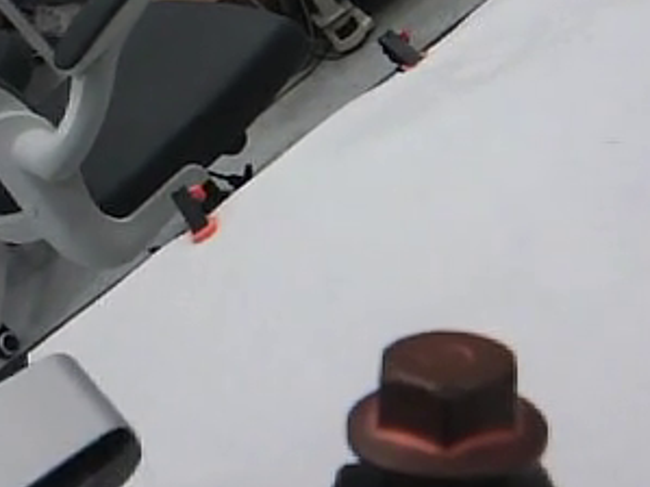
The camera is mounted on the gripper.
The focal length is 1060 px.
The estimated depth of the rusty brown bolt near column 448, row 407 from the camera is 0.095 m.
Measured from the camera, point column 190, row 29 is 1.801 m away.
In the real scene, the rusty brown bolt near column 448, row 407 and point column 7, row 420 are separated by 0.120 m, point to point.
Along the camera's viewing axis, point column 592, row 272 is 0.459 m out.
